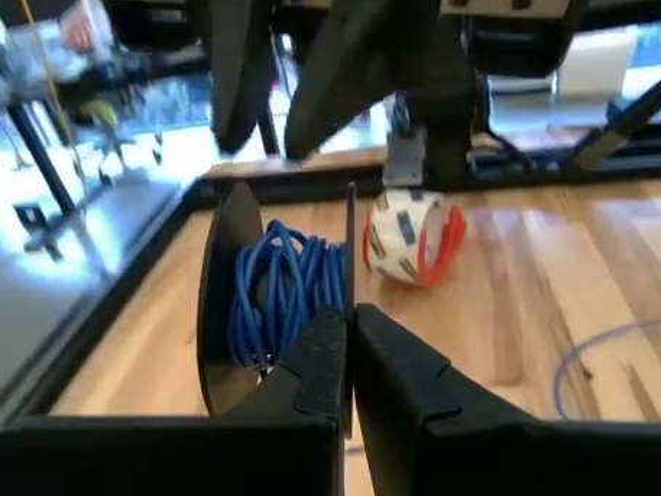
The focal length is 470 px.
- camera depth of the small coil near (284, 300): 0.124 m
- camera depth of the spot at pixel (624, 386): 0.344 m
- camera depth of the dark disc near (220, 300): 0.121 m
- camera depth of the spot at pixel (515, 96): 2.825 m
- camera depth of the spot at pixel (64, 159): 3.165 m
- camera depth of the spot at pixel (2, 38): 2.435 m
